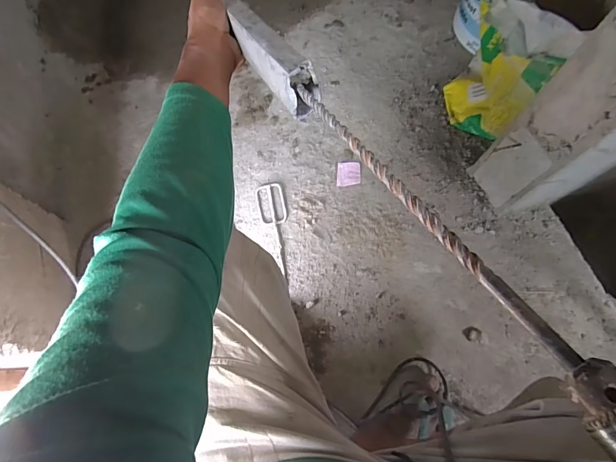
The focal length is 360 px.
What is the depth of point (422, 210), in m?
0.244
